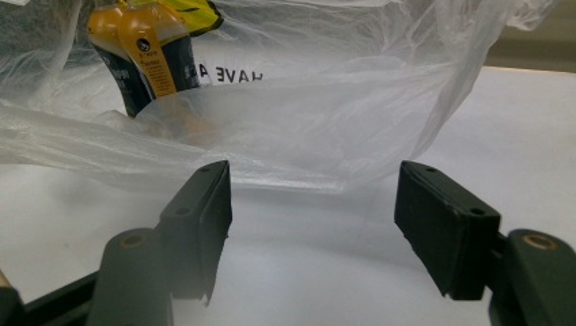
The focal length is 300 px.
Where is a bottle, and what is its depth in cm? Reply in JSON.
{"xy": [155, 37], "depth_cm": 24.4}
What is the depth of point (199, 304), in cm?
17.7
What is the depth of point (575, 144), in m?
0.259
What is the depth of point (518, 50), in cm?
126.6
